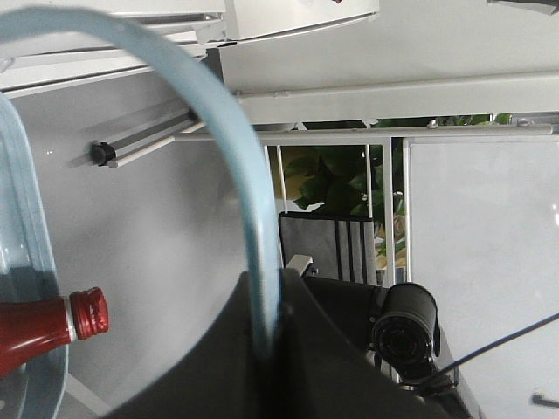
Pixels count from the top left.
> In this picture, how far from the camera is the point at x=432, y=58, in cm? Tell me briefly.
The camera is separated from the point at x=432, y=58 by 127.3 cm.
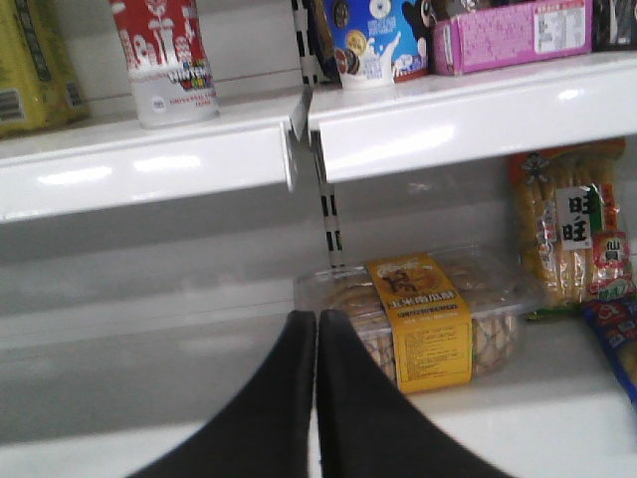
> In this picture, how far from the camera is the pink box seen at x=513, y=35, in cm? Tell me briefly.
The camera is separated from the pink box seen at x=513, y=35 by 30.9 cm.
